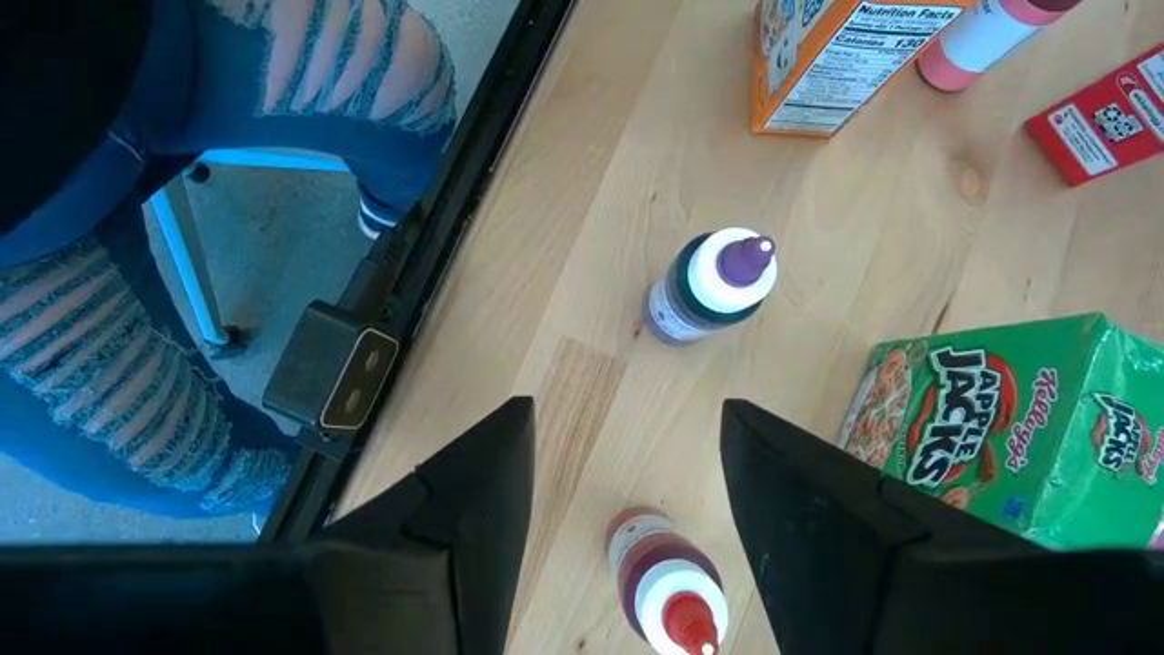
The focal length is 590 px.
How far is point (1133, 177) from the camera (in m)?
0.311
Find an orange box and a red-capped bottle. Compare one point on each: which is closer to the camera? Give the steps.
Orange box: at (833, 46), depth ≈ 22.7 cm
Red-capped bottle: at (664, 574), depth ≈ 18.5 cm
Comparison: 18.5 < 22.7
Closer: red-capped bottle
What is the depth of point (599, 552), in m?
0.274
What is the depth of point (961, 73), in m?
0.296
